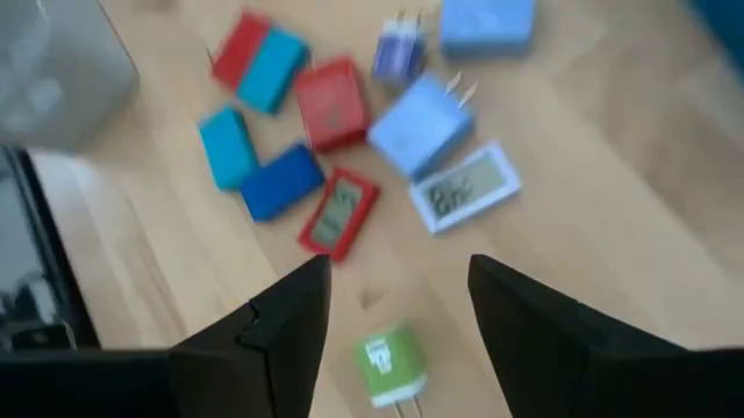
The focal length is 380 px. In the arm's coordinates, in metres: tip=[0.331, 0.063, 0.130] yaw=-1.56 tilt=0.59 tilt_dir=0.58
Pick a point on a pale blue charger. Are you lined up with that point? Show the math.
Pale blue charger: pixel (484, 24)
Spot straight below the gripper: (461, 261)
Error right in the picture: about 0.021 m
Error up in the picture: about 0.145 m
Picture right, in the arm's axes = (cos(yaw), sin(yaw)) = (cos(-1.56), sin(-1.56)) = (0.011, -1.000)
Picture up, in the arm's axes = (-sin(yaw), cos(yaw)) = (1.000, 0.011)
Move = error right * picture right + error up * picture up = 0.021 * (0.011, -1.000) + 0.145 * (1.000, 0.011) = (0.145, -0.019) m
New position = tip + move = (0.331, 0.063) + (0.145, -0.019) = (0.476, 0.044) m
Distance to move = sqrt(0.145^2 + (-0.019)^2) = 0.146 m
Lined up (within 0.02 m)? 0.146 >= 0.02, so no
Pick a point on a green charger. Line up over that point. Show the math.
Green charger: pixel (388, 354)
Spot straight below the gripper: (461, 261)
Error right in the picture: about -0.040 m
Error up in the picture: about -0.055 m
Picture right, in the arm's axes = (cos(yaw), sin(yaw)) = (cos(-1.56), sin(-1.56)) = (0.011, -1.000)
Picture up, in the arm's axes = (-sin(yaw), cos(yaw)) = (1.000, 0.011)
Move = error right * picture right + error up * picture up = -0.040 * (0.011, -1.000) + (-0.055) * (1.000, 0.011) = (-0.055, 0.039) m
New position = tip + move = (0.331, 0.063) + (-0.055, 0.039) = (0.276, 0.102) m
Distance to move = sqrt((-0.055)^2 + 0.039^2) = 0.067 m
Lined up already (within 0.02 m)? 0.067 >= 0.02, so no
